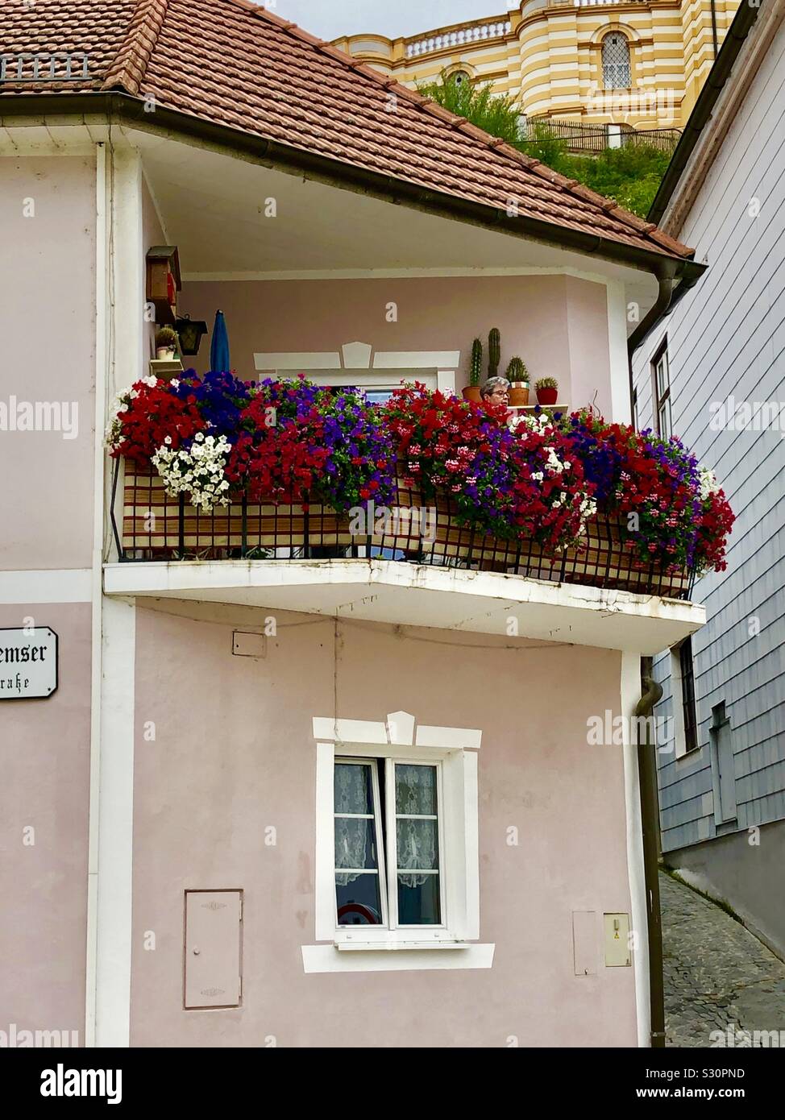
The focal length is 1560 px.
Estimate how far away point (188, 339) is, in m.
12.14
